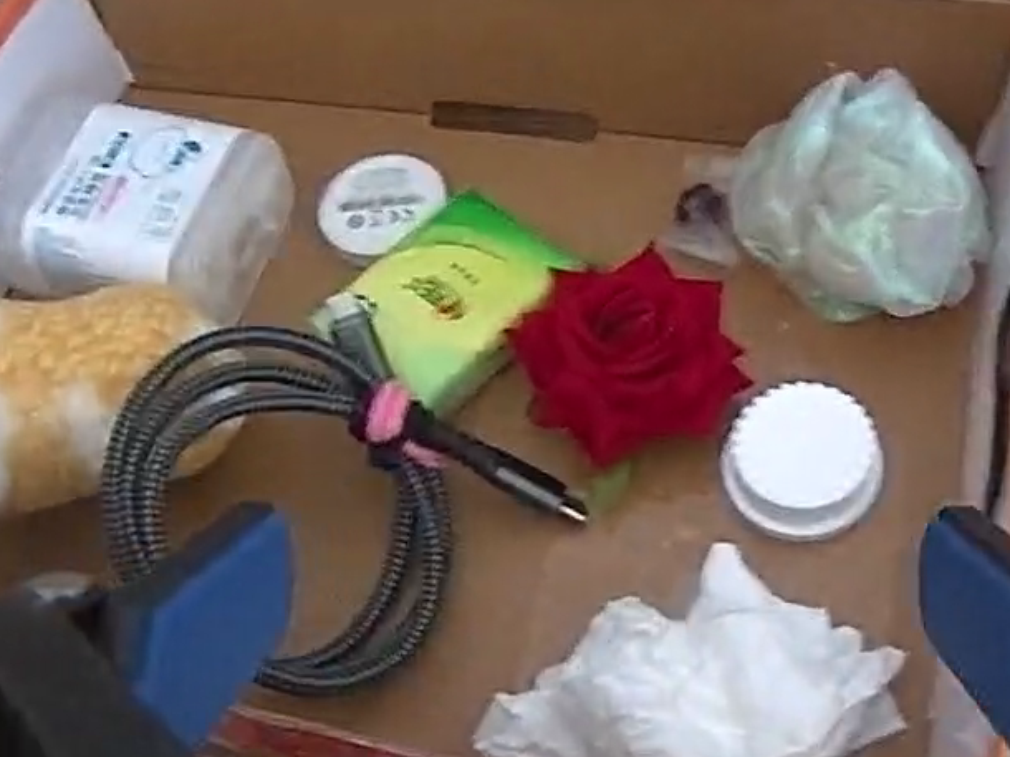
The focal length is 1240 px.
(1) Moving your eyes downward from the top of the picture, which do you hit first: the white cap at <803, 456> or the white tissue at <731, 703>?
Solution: the white cap
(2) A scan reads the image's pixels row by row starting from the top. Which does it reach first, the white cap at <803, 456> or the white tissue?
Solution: the white cap
